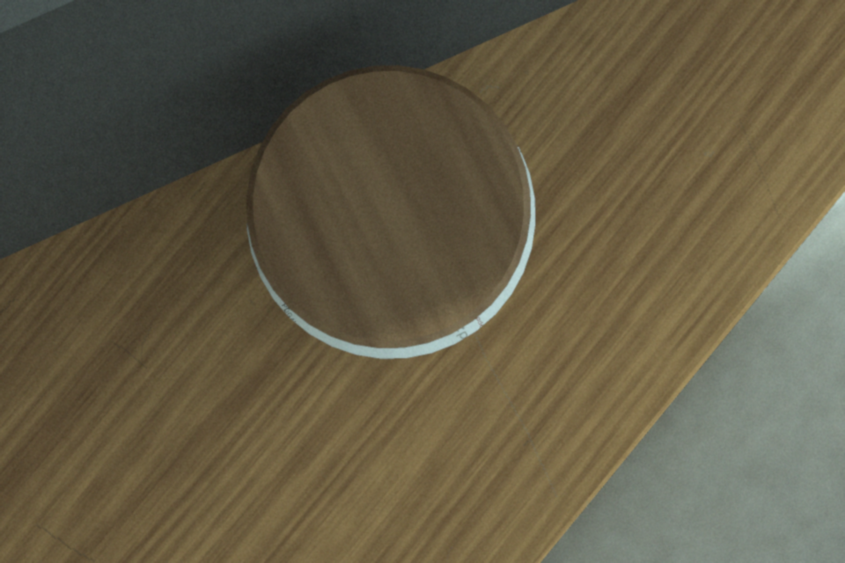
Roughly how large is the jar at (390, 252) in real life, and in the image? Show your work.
Real span ~ 7.6 cm
Opposite edges: (390, 65), (390, 357)
Span in pixels = 357 - 65 = 292 px
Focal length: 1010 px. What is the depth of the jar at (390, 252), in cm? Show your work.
Distance from the camera = focal length * real span / span in pixels = 1010 * 7.6 / 292 = 26.3 cm
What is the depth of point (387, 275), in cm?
25.0
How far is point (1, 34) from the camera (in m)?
0.191
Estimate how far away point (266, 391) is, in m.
0.358
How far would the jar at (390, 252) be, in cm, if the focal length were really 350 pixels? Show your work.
Distance from the camera = focal length * real span / span in pixels = 350 * 7.6 / 292 = 9.1 cm
